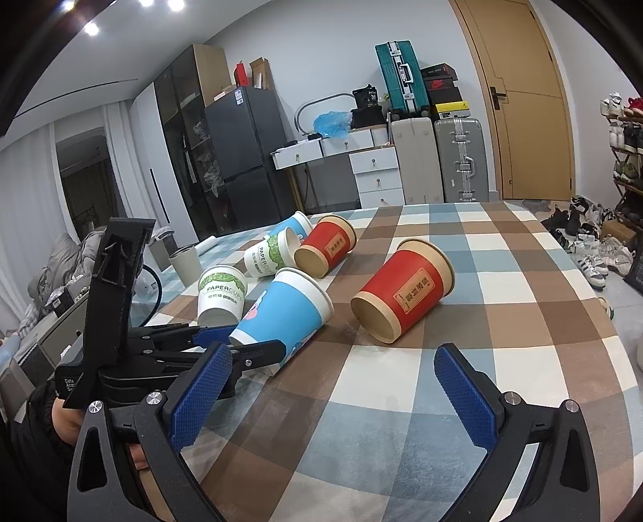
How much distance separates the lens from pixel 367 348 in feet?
0.733

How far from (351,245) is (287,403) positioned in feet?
0.890

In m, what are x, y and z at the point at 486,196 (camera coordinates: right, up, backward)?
(1.141, 0.587, -1.492)

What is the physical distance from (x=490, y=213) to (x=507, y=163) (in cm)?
201.2

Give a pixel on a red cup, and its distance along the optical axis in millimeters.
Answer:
[402,297], 199 millimeters

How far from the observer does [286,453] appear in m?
0.144

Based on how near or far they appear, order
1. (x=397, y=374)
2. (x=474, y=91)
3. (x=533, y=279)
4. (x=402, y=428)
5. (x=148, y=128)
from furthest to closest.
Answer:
(x=148, y=128) → (x=474, y=91) → (x=533, y=279) → (x=397, y=374) → (x=402, y=428)

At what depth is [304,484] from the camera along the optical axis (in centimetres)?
12.0

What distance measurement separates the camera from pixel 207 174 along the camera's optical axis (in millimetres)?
2256

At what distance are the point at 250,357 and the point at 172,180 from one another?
123.40 inches

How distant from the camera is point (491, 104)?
56.67 inches

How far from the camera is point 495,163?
5.640 ft

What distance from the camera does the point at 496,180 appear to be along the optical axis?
1797 mm

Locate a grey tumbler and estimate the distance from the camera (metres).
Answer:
(186, 265), 0.620 metres

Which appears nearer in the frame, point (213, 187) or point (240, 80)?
point (240, 80)

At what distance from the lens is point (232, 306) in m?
0.276

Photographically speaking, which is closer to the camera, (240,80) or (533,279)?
(533,279)

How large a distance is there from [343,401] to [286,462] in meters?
0.067

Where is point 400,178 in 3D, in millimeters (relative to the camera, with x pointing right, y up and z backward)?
(514, 731, -1696)
